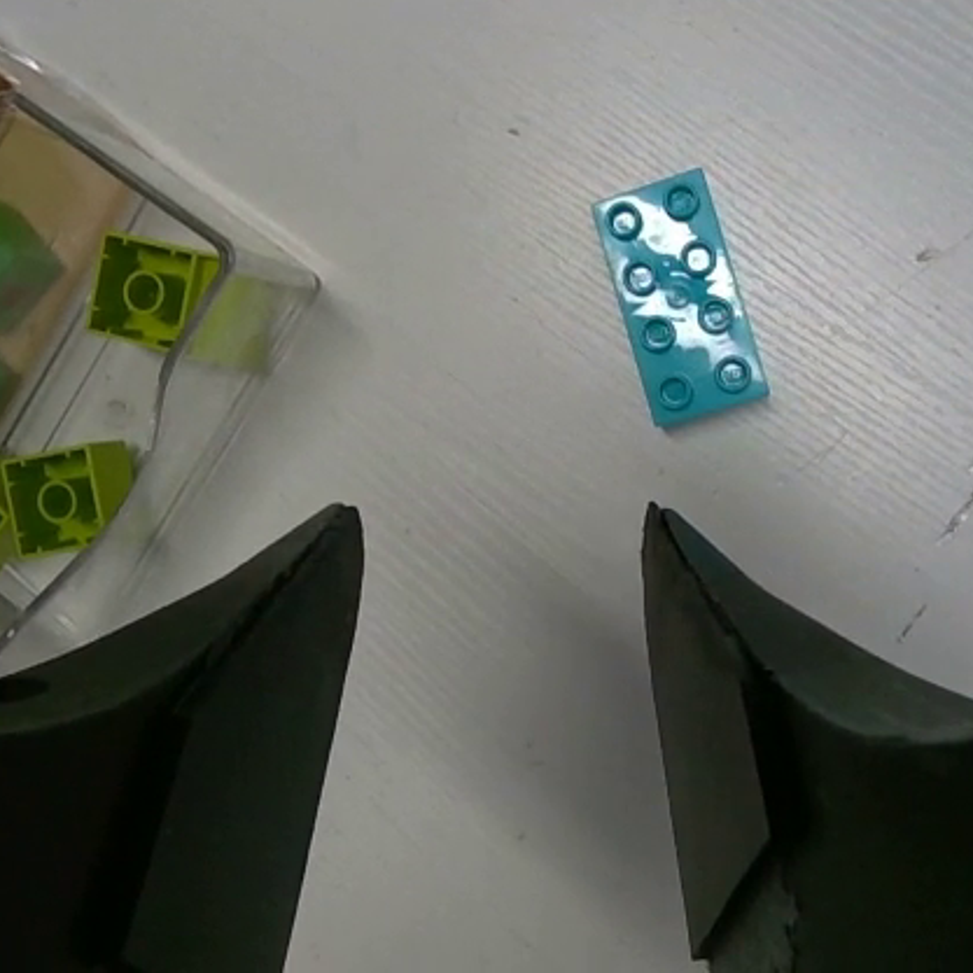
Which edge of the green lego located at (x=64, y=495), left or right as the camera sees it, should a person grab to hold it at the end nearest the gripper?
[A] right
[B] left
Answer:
A
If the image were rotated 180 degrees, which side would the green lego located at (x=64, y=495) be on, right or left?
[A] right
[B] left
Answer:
A
